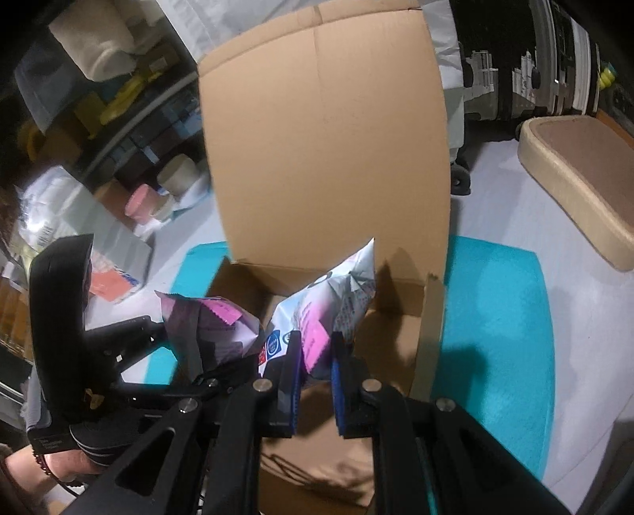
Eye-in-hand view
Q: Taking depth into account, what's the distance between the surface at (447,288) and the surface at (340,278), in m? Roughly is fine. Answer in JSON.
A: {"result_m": 0.20}
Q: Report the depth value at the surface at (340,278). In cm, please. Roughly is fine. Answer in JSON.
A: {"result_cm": 13}
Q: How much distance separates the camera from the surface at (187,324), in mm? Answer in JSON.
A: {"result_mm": 151}
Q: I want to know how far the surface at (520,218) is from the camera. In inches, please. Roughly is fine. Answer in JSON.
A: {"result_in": 11}
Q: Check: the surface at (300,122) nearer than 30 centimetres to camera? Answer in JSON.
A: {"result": true}
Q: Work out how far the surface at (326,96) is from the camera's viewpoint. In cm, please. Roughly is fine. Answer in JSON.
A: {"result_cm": 15}
